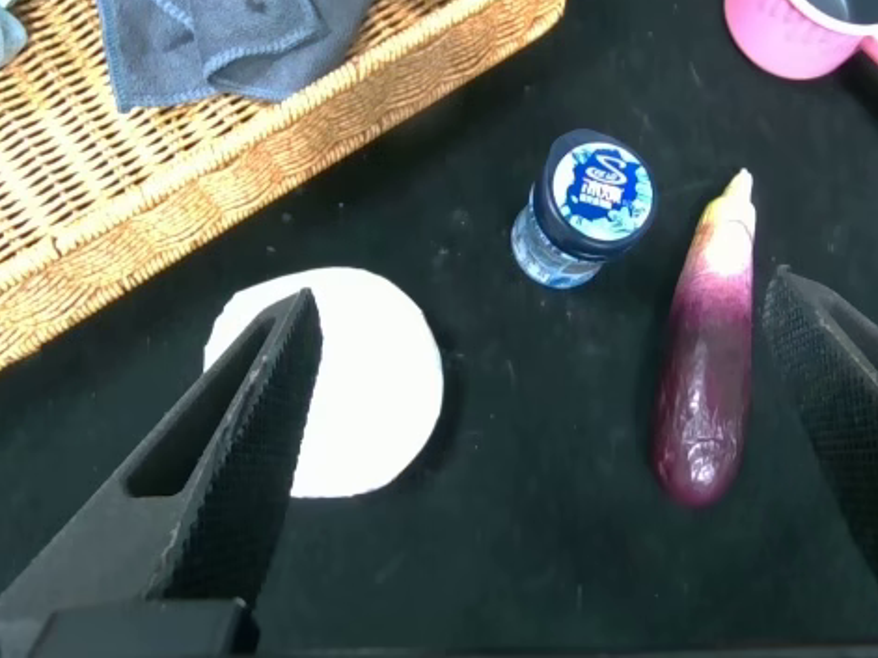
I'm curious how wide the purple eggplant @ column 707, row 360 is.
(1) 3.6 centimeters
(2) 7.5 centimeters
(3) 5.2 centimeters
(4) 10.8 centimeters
(1)
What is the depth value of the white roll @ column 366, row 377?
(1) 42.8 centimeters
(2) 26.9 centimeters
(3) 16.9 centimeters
(2)
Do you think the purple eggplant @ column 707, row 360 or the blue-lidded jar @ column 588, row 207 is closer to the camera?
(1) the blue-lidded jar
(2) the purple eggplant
(1)
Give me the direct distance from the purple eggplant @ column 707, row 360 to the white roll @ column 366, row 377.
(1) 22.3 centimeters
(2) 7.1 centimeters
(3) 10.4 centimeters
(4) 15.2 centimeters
(4)
